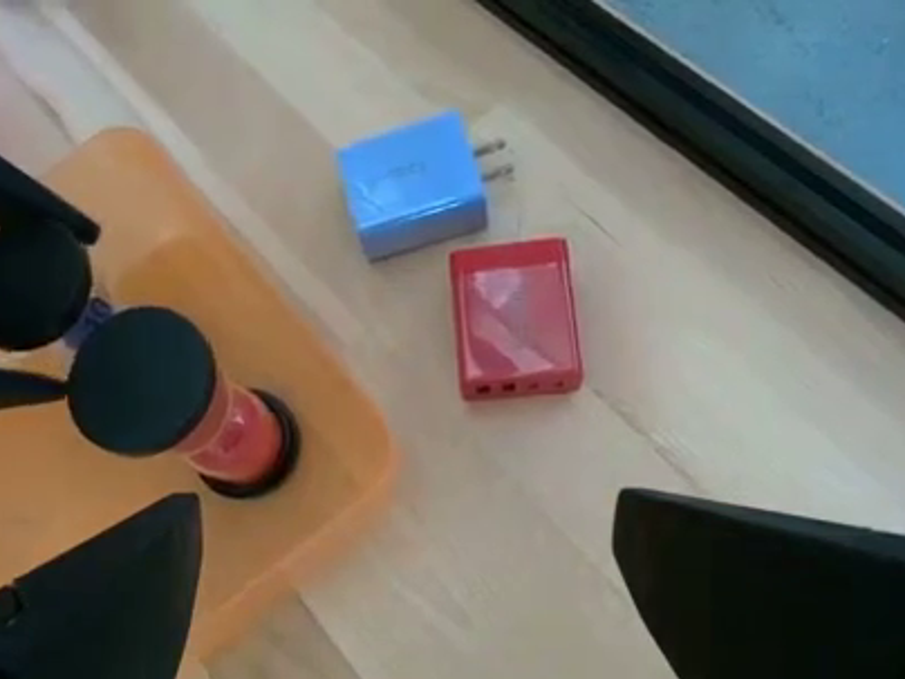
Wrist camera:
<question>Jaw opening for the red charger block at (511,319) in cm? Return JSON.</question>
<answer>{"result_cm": 4.5}</answer>
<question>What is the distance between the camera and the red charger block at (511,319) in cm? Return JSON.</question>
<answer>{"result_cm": 27.5}</answer>
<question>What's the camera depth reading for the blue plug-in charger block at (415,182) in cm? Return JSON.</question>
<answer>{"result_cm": 30.0}</answer>
